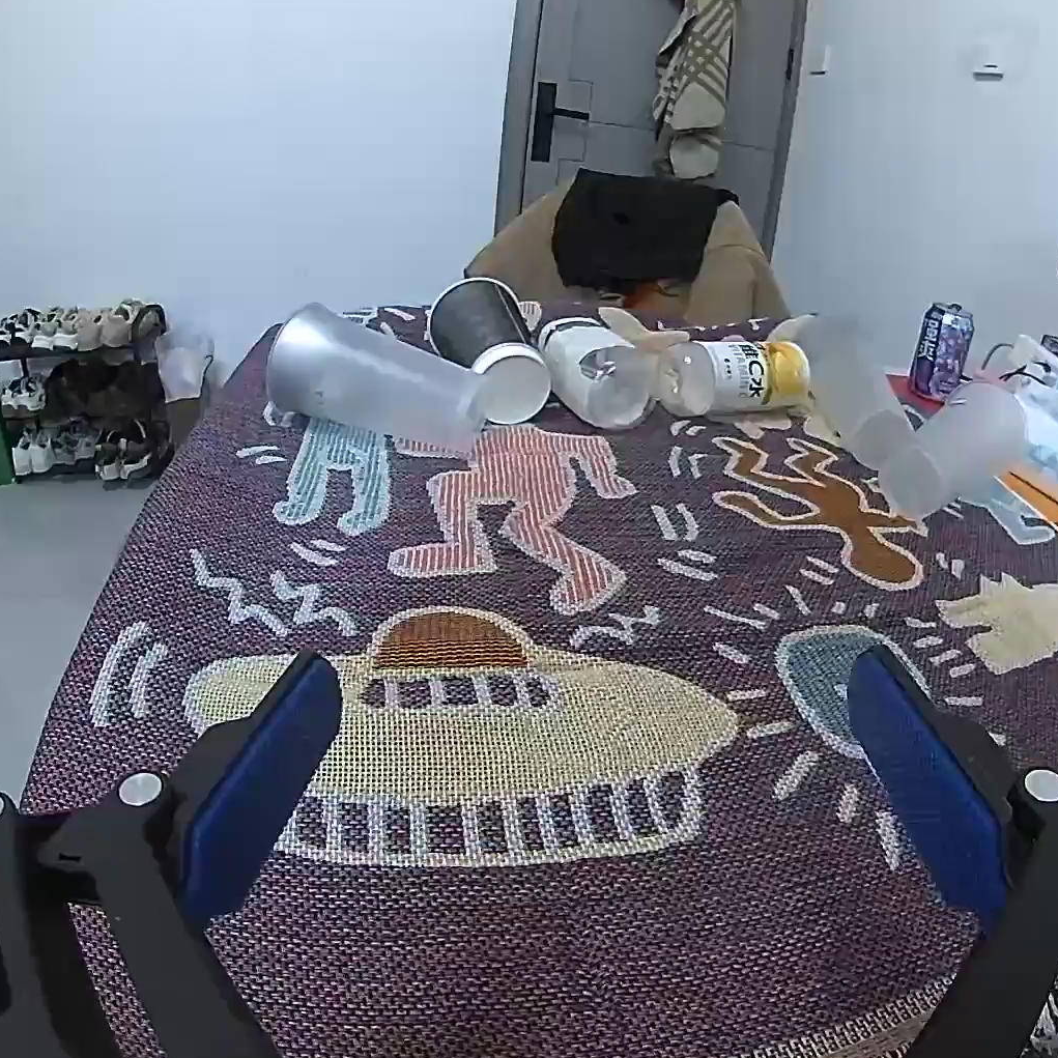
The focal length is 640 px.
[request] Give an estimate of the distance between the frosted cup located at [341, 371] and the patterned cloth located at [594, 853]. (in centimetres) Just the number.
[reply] 34.7
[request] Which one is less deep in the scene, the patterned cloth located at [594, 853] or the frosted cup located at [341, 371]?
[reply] patterned cloth
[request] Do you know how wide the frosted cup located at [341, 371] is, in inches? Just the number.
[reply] 2.7
